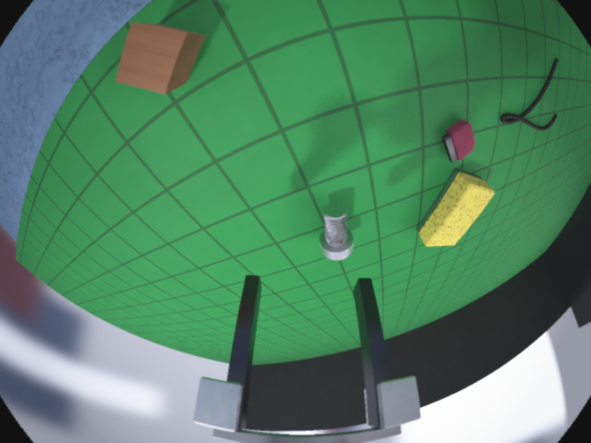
From the lens, the bolt at <336, 233> is about 17 cm away.
From the lens, the plug at <459, 140> is about 13 cm away.
From the lens, the block at <158, 56> is about 6 cm away.
From the lens, the surface at <334, 373> is about 77 cm away.
From the lens, the sponge at <454, 209> is about 16 cm away.
From the lens, the surface at <272, 179> is about 16 cm away.
